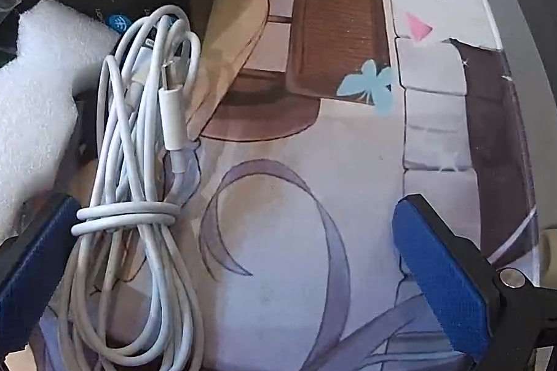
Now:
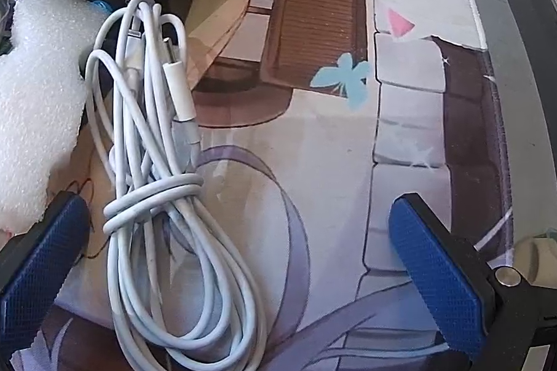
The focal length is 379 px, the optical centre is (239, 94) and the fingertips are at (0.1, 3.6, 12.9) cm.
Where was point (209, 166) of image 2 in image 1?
[242, 181]
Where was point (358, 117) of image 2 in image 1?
[386, 123]
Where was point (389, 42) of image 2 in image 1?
[409, 46]
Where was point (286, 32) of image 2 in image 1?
[308, 41]
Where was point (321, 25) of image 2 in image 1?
[342, 32]
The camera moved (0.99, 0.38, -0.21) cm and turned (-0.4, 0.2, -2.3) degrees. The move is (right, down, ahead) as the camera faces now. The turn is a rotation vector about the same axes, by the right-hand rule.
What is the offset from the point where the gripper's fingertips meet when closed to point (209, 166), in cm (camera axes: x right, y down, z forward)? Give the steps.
Match in image 1: (242, 181)
Lens distortion: small
Corrected for the turn = (242, 181) rotated by (0.4, -0.2, 2.3) degrees = (237, 178)
Parallax in x = 237 - 209 = 28 px
Pixels from centre = 237 - 239 = -2 px
Depth = (focal length × move right - pixels from centre × move ahead) / parallax = (379 × 0.99 - (-2) × (-0.21)) / 28 = (375.21 - 0.42) / 28 = 374.79 / 28 = 13.4 cm
Right of the camera = (x - centre x) × depth / focal length = (209 - 239) × 13.4 / 379 = -1.1 cm
Down from the camera = (y - centre y) × depth / focal length = (166 - 94) × 13.4 / 379 = 2.5 cm
From the fingertips = (right, down, depth) - fingertips = (-1.1, 2.5, 13.4) - (0.1, 3.6, 12.9) = (-1.2, -1.1, 0.5) cm
Would the fingertips close on that exact spot? maybe
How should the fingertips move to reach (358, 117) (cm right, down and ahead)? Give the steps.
Match in image 1: (386, 123)
Lens distortion: too large to triangulate
Estimated depth ≈ 13.9 cm
Right of the camera ≈ 4.6 cm
Down from the camera ≈ 0.9 cm
From the fingertips = (right, down, depth) - fingertips = (4.6, 0.9, 13.9) - (0.1, 3.6, 12.9) = (4.5, -2.7, 1.0) cm
Would the fingertips close on that exact spot? no
